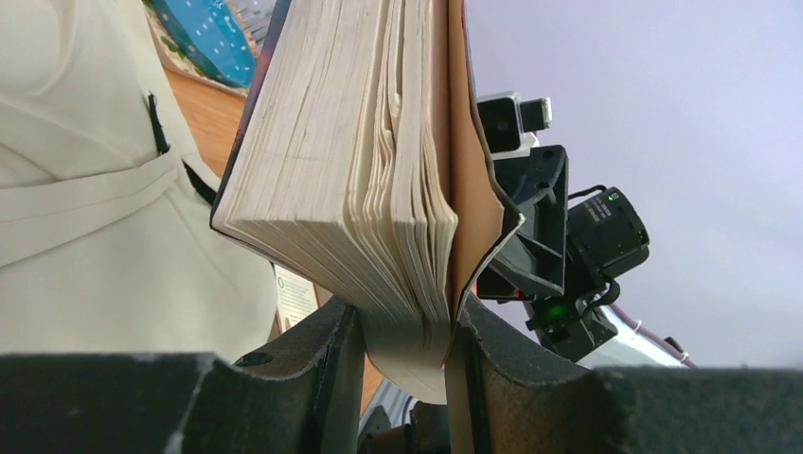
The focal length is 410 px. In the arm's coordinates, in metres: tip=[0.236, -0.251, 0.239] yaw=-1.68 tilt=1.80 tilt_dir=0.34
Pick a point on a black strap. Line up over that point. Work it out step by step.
Black strap: at (205, 191)
Going straight down, the gripper lands: below the image
Error right in the image ≈ -0.055 m
Error up in the image ≈ 0.261 m
Image right, in the arm's axes = (cos(yaw), sin(yaw)) = (cos(-1.68), sin(-1.68)) = (-0.109, -0.994)
Image up, in the arm's axes = (-sin(yaw), cos(yaw)) = (0.994, -0.109)
Move = error right × image right + error up × image up = -0.055 × (-0.109, -0.994) + 0.261 × (0.994, -0.109) = (0.265, 0.026) m
Target = tip + move = (0.236, -0.251) + (0.265, 0.026) = (0.501, -0.225) m
Length of the move = √(0.265² + 0.026²) = 0.266 m
Lined up before moving (within 0.02 m)? 0.266 ≥ 0.02, so no
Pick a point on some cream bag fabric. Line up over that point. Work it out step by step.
Cream bag fabric: at (124, 279)
Going straight down, the gripper lands: below the image
Error right in the image ≈ -0.033 m
Error up in the image ≈ 0.125 m
Image right, in the arm's axes = (cos(yaw), sin(yaw)) = (cos(-1.68), sin(-1.68)) = (-0.109, -0.994)
Image up, in the arm's axes = (-sin(yaw), cos(yaw)) = (0.994, -0.109)
Move = error right × image right + error up × image up = -0.033 × (-0.109, -0.994) + 0.125 × (0.994, -0.109) = (0.128, 0.019) m
Target = tip + move = (0.236, -0.251) + (0.128, 0.019) = (0.364, -0.232) m
Length of the move = √(0.128² + 0.019²) = 0.129 m
Lined up before moving (within 0.02 m)? 0.129 ≥ 0.02, so no
